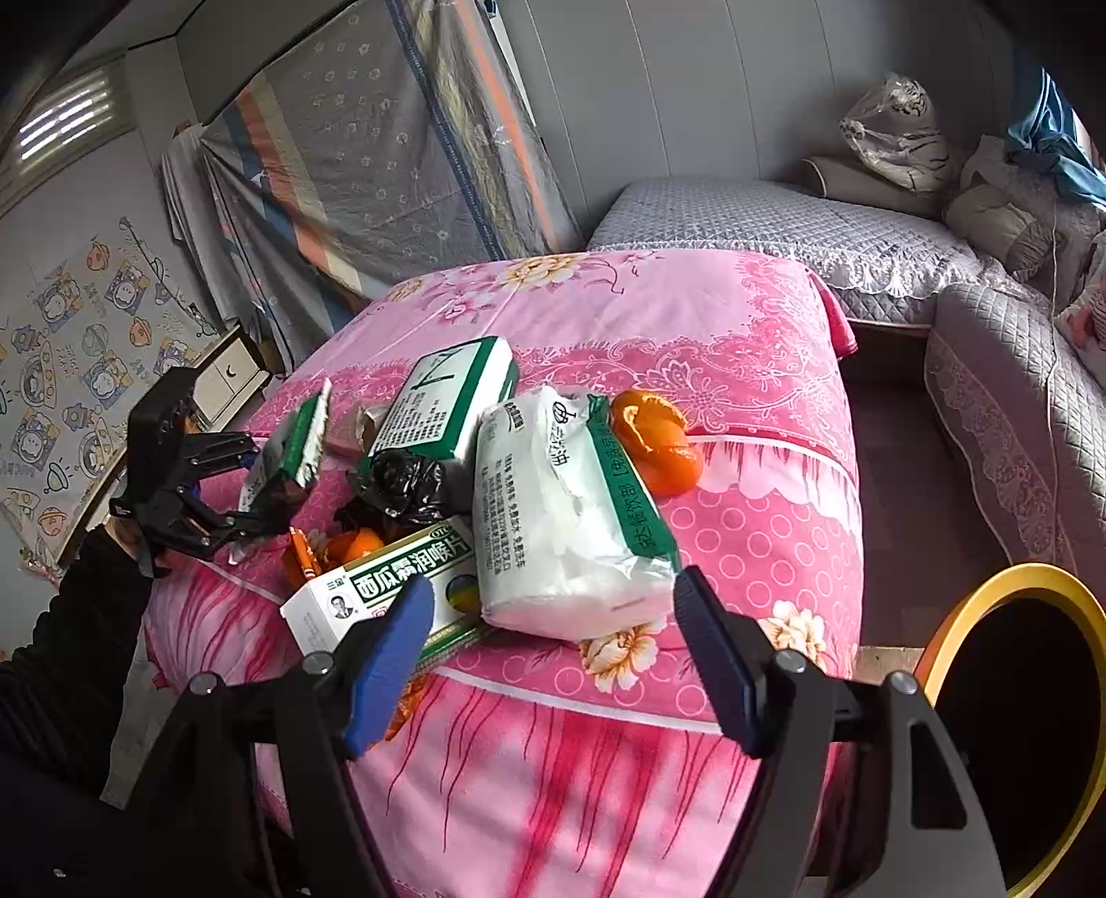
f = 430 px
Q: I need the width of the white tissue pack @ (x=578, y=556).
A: Close to 8.8 centimetres.
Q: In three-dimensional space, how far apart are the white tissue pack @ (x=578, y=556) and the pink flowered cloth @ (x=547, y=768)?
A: It's about 10.2 centimetres.
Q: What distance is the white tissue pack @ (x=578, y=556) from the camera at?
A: 16.8 centimetres, roughly.
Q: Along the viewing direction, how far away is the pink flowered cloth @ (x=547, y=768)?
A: Estimated at 15.9 centimetres.
